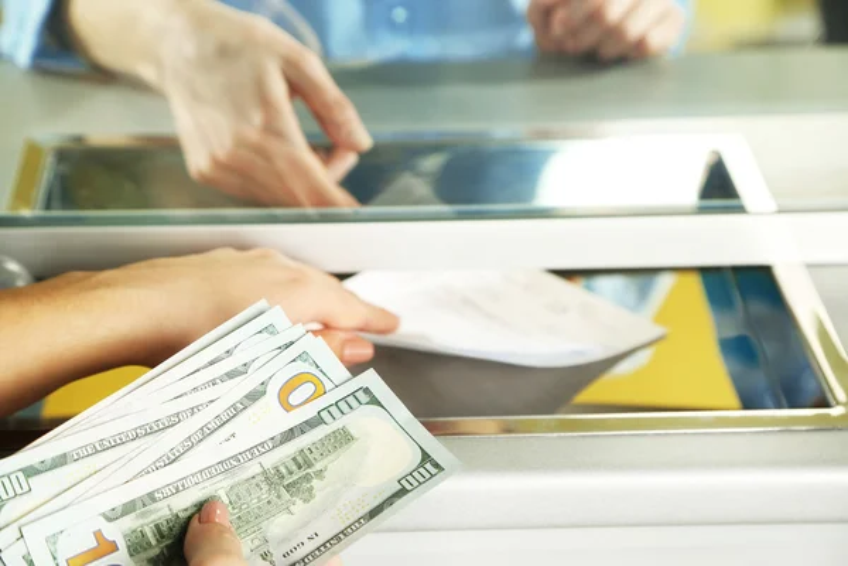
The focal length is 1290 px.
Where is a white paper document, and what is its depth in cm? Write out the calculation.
Location: (503, 317)
Endpoints: (345, 283), (662, 337)
Size in the image = √((662 - 345)² + (337 - 283)²) = 322 px
True size ≈ 20.0 cm
Depth = focal length × true size / size in the image = 1290 × 20.0 / 322 = 80.1 cm
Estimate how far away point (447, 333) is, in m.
0.793
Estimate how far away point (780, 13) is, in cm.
76.5
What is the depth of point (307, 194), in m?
0.799
